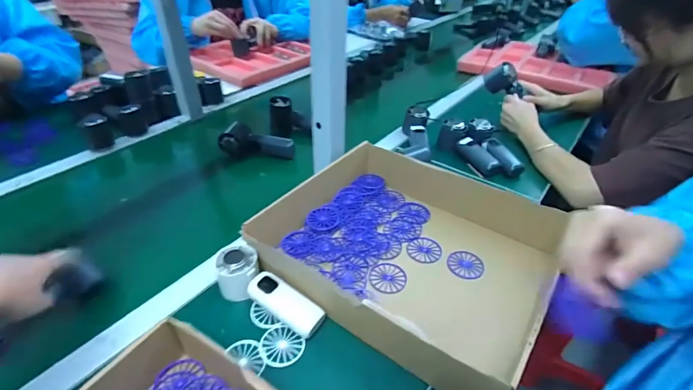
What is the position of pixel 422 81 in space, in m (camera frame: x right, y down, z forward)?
(0.387, -0.578, 1.864)

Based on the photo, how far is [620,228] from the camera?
32.5 centimetres

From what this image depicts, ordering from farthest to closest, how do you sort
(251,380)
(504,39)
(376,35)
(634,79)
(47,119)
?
1. (376,35)
2. (504,39)
3. (47,119)
4. (634,79)
5. (251,380)

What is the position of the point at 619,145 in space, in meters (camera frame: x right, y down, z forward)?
(0.569, -0.104, 0.765)

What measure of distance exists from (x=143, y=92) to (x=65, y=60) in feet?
0.774

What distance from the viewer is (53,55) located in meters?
0.858

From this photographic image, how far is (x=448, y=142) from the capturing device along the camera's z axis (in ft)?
2.541

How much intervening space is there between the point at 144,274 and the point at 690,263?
78.1cm

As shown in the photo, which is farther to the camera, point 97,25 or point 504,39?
point 97,25

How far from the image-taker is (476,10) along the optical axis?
179.7 cm

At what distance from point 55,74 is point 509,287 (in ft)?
3.470

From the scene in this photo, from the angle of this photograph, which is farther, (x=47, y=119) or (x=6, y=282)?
(x=47, y=119)

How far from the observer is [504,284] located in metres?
0.480

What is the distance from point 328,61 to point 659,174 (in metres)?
0.530

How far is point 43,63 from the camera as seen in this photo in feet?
2.765

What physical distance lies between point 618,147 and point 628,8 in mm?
280

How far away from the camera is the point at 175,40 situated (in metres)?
0.772

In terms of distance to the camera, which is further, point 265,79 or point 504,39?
point 504,39

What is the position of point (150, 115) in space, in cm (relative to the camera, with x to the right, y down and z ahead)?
(-45.9, -18.5, 86.1)

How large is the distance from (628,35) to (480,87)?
354mm

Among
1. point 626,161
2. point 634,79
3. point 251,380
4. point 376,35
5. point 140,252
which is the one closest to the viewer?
point 251,380

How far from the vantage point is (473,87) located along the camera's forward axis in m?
0.946

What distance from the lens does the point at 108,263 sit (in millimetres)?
618
